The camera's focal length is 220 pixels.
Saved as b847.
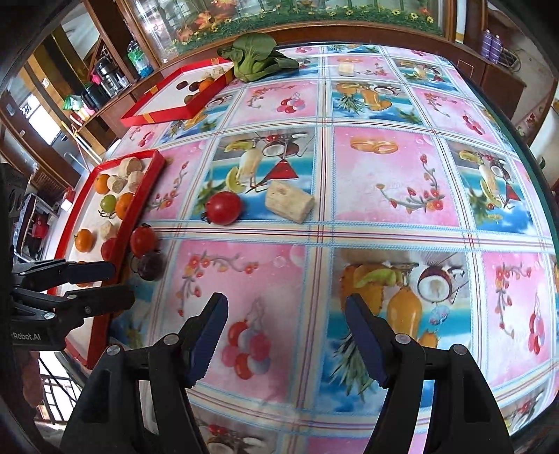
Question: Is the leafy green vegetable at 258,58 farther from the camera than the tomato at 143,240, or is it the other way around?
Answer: the leafy green vegetable

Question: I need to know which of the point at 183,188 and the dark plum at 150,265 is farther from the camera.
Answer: the point at 183,188

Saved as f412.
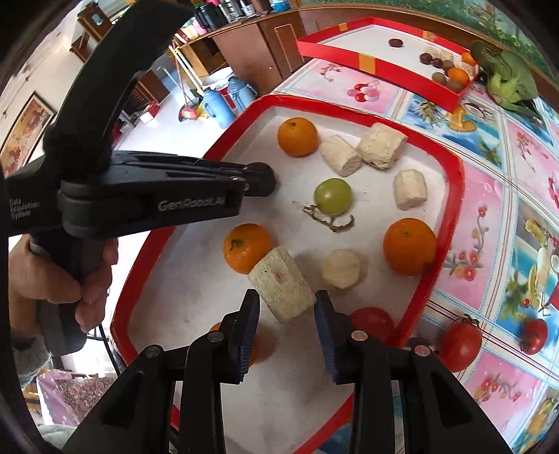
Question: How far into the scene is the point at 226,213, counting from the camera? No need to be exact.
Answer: 92 millimeters

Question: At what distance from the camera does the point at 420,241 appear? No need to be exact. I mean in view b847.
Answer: 155 millimeters

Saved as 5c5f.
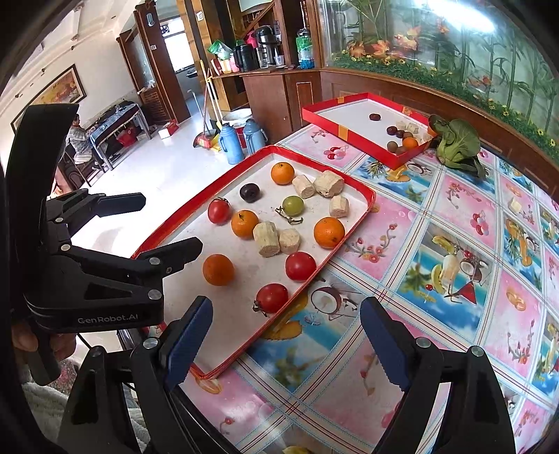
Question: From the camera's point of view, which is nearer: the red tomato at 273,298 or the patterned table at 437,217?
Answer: the red tomato

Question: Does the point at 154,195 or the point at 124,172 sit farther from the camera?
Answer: the point at 124,172

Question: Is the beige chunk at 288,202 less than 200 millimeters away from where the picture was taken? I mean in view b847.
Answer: yes

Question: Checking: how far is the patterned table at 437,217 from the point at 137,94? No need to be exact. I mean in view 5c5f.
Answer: 4911 millimeters

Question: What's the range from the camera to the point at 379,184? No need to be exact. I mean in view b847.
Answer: 184 millimeters

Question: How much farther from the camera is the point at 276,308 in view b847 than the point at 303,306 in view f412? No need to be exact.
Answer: 52 millimeters

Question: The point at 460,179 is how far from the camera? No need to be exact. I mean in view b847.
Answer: 169 millimeters

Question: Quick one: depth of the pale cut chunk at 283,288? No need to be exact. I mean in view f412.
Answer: 107 millimeters

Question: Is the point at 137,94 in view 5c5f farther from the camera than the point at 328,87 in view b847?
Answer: yes

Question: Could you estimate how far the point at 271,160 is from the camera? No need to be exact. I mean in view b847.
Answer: 220 millimeters

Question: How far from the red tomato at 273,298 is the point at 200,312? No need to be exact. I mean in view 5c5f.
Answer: 115 millimeters

